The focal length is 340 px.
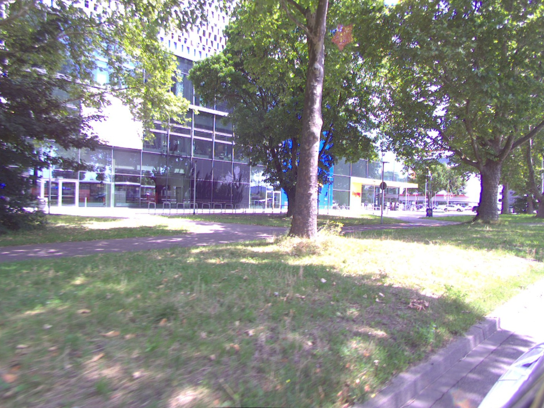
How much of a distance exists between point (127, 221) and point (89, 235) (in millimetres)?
5563

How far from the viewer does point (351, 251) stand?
814 centimetres

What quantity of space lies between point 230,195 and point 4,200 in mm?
25701

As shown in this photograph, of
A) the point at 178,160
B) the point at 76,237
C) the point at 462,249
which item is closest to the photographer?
the point at 462,249

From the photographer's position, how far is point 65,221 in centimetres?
1719

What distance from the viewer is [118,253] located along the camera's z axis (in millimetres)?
8034

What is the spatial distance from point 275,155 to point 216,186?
9.22 metres

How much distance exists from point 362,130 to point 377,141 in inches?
77.0

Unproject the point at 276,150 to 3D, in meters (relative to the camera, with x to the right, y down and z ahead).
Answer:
(0.35, -4.35, 28.74)

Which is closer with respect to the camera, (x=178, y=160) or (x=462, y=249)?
(x=462, y=249)

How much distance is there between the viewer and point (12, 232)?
1254cm

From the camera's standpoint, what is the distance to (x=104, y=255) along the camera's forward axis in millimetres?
7477

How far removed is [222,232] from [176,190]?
3154 cm

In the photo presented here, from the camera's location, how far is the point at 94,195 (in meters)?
61.2

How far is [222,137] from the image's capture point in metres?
42.5

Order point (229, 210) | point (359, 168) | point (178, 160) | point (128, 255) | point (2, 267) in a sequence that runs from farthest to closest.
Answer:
point (359, 168) → point (178, 160) → point (229, 210) → point (128, 255) → point (2, 267)

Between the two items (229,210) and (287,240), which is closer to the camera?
(287,240)

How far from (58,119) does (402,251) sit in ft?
47.0

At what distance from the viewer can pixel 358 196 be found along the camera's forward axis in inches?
2244

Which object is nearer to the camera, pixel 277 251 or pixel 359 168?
pixel 277 251

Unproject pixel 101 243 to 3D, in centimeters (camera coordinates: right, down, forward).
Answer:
(-550, 123, 1056)

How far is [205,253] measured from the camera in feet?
25.0

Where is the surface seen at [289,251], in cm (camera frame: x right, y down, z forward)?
(41, 106, 796)
